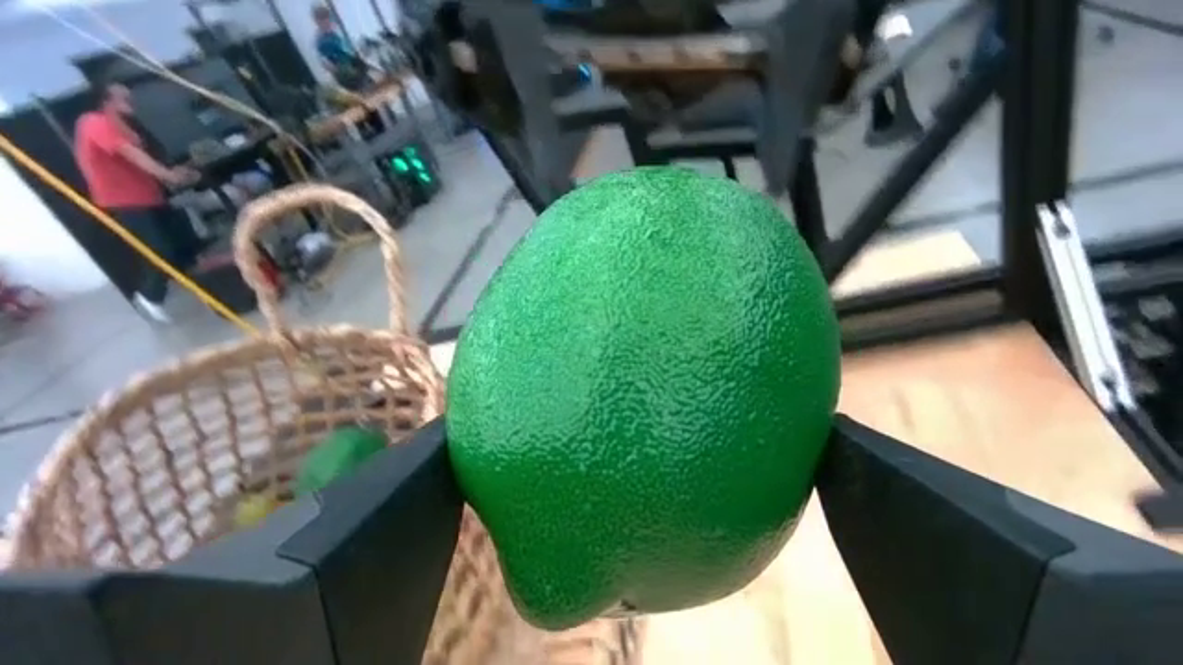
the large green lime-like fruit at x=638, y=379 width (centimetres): 6.0
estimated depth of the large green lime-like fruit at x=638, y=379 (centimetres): 7.9
